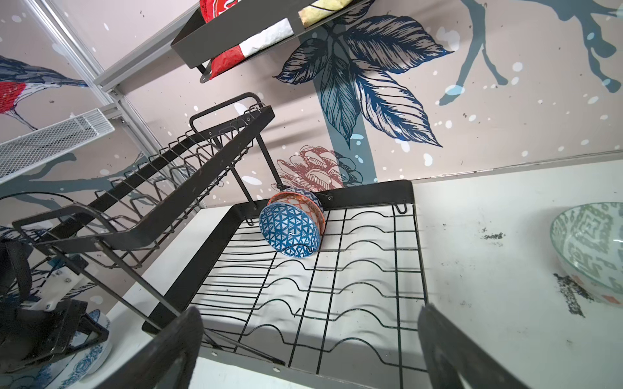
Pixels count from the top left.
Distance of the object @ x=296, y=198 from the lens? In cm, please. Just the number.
38.0
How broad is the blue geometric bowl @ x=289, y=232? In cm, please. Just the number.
11.4
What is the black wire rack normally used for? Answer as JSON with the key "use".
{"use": "holding and drying dishes"}
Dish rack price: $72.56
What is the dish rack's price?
The dish rack's price is $72.56.
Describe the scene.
A black metal wire rack stands on a white surface, with patterned bowls resting at its back. Another patterned bowl sits on the surface to the right. The pale pink wall behind is decorated with dark blue leaves, a flower and branches.
